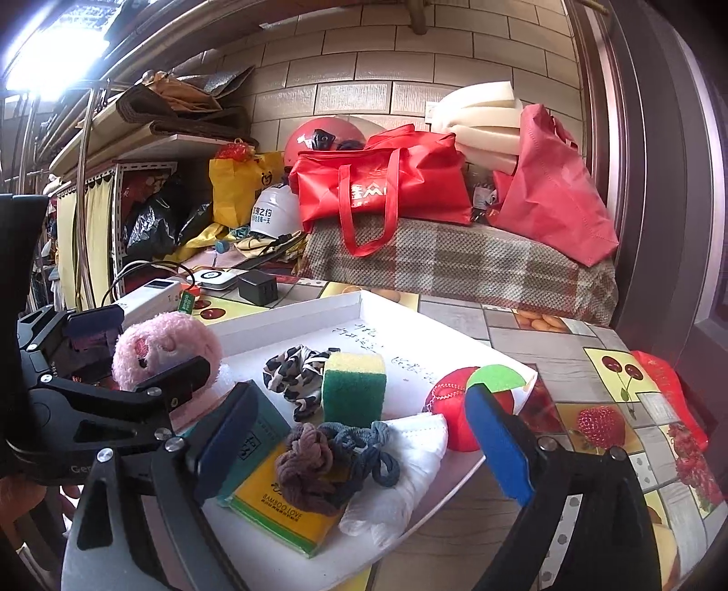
The 3D distance between the white mask at pixel (410, 455) and the tray at pixel (291, 314) comes to 22.2 centimetres.
The z-distance from the camera to the tray at pixel (291, 314) is 32.2 centimetres.
Measured from the camera, the point at (425, 358) is 30.0 centimetres away.
Checking the leopard scrunchie at pixel (296, 368) against the point at (346, 369), the one with less depth is the point at (346, 369).
Checking the yellow pack at pixel (282, 509) against the red apple plush at pixel (456, 413), the one with less depth is the yellow pack.
The distance separating the leopard scrunchie at pixel (296, 368) and the red apple plush at pixel (456, 413) is roughly 12.9 centimetres.
